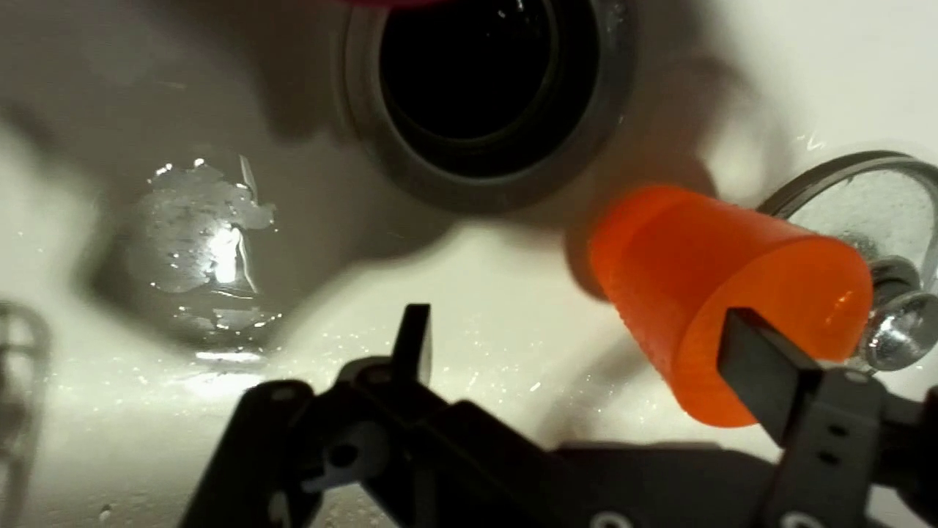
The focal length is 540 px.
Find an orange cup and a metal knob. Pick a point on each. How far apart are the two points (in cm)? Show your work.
Orange cup: pixel (695, 257), depth ≈ 17.4 cm
Metal knob: pixel (900, 334), depth ≈ 25.8 cm
Offset in the image plane ≈ 13.7 cm
Depth offset = 25.8 - 17.4 = 8.4 cm
Straight-line distance = √(offset in the image plane² + depth offset²) = √(13.7² + 8.4²) = 16.1 cm
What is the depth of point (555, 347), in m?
0.263
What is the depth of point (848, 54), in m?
0.229
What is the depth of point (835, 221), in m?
0.264
